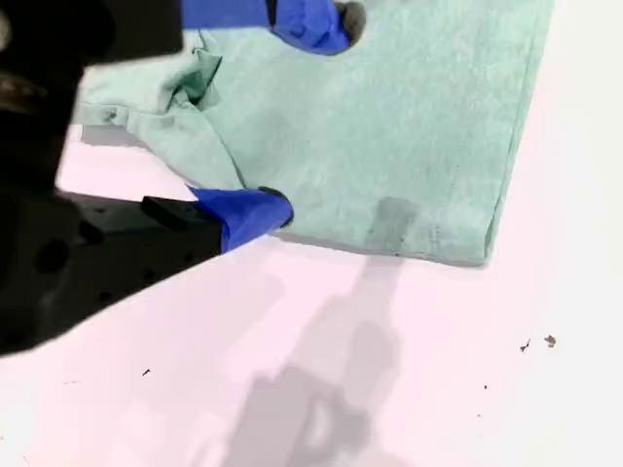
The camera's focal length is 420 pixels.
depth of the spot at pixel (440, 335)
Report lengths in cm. approximately 13.6 centimetres
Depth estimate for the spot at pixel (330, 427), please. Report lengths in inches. approximately 5.8 inches
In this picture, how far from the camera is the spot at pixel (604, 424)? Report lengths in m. approximately 0.108 metres
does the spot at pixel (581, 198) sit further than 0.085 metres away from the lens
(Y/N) Y
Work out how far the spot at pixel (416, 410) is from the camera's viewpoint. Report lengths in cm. approximately 13.3 centimetres
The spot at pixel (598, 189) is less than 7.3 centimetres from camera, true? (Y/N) N
